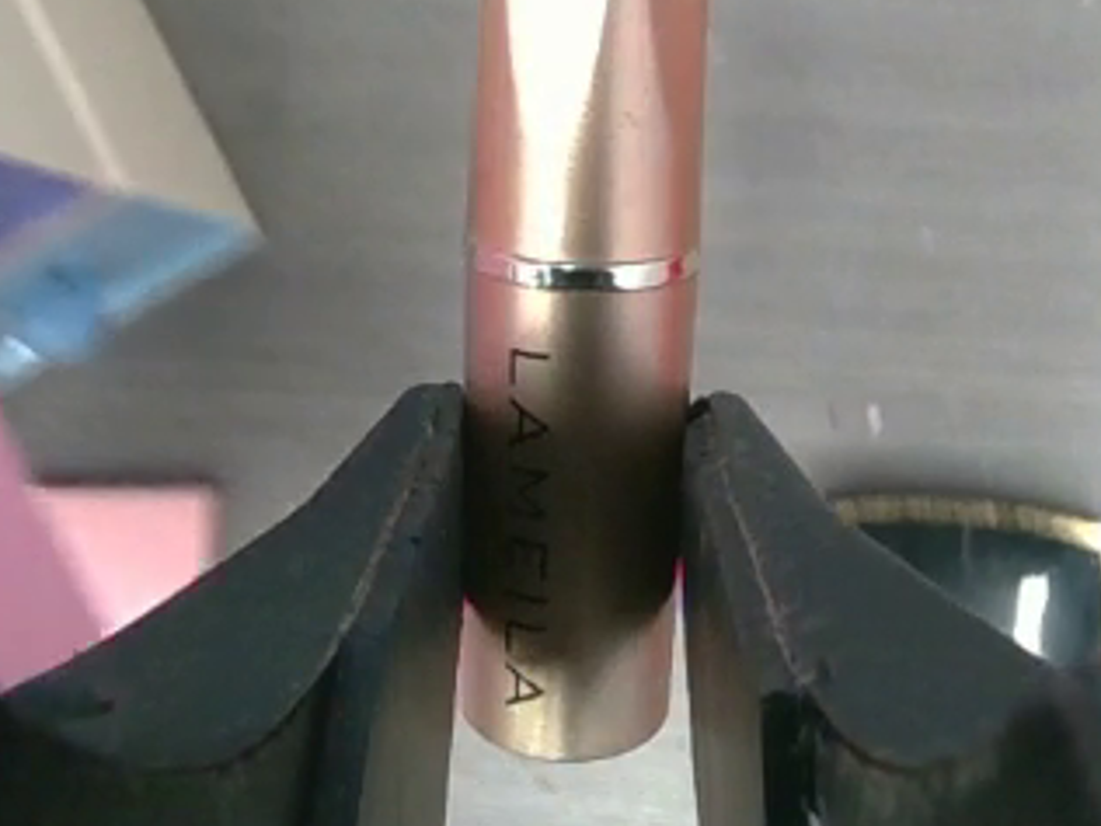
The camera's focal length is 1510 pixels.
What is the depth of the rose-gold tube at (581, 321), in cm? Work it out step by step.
Physical size ~ 2.0 cm
Edges: (469, 317), (692, 326)
Apparent size = sqrt((692 - 469)**2 + (326 - 317)**2) = 223 px
Depth = focal length * physical size / apparent size = 1510 * 2.0 / 223 = 13.5 cm
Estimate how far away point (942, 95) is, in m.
0.34
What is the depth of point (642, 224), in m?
0.13
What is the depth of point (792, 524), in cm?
10.4
